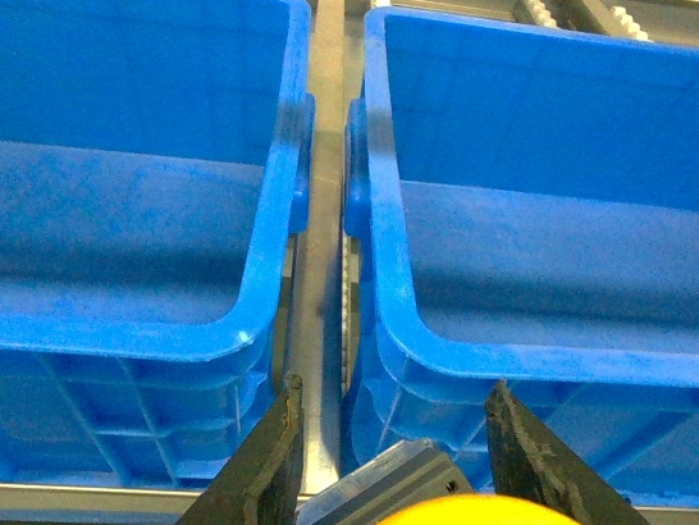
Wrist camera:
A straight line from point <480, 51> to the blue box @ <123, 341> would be 36 centimeters long.
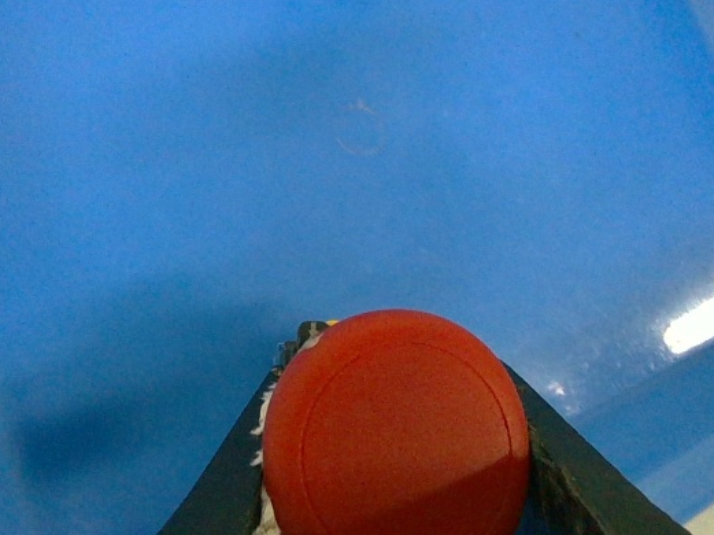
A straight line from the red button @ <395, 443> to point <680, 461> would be 14 centimeters long.
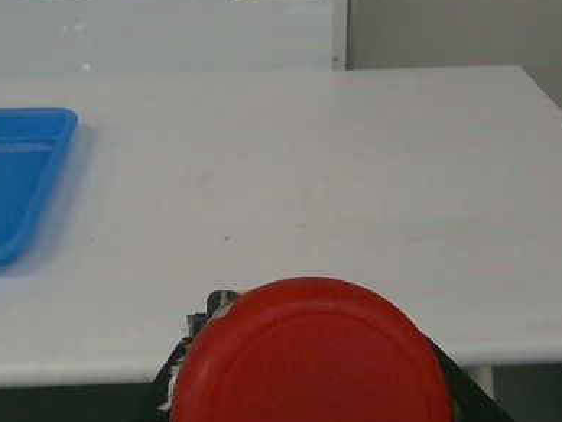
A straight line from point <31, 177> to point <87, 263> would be 16 centimeters long.
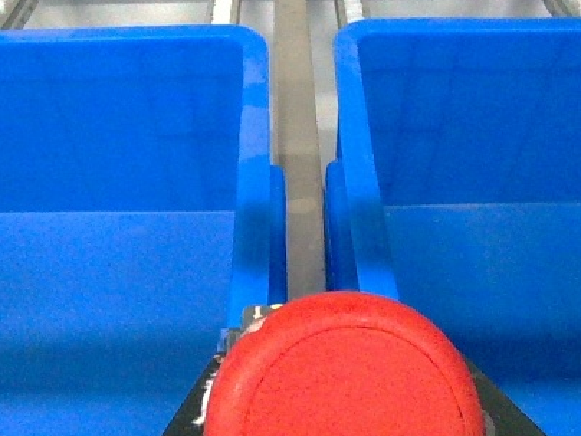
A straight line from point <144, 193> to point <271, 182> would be 20 centimeters long.
